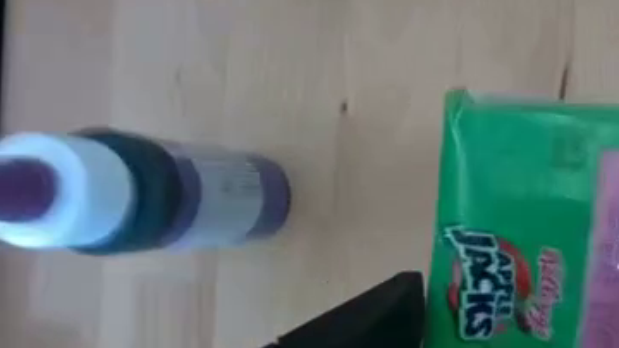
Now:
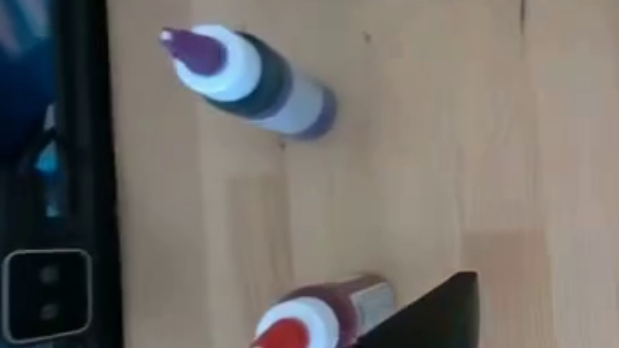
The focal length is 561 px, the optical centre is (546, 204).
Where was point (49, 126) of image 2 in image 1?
out of view
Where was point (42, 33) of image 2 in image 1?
out of view
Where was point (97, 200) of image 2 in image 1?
out of view
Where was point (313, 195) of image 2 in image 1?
[251, 313]
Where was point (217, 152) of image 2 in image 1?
hidden
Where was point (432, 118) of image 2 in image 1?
[420, 226]
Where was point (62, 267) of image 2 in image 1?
out of view
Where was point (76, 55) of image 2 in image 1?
out of view
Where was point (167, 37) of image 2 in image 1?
out of view
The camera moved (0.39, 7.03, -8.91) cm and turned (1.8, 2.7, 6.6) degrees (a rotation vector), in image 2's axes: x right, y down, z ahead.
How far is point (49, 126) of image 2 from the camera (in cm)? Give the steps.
Same point in image 1: out of view, so can't triangulate
Depth ≈ 30.3 cm
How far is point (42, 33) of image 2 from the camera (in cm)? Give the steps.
Same point in image 1: out of view, so can't triangulate
Depth ≈ 30.6 cm
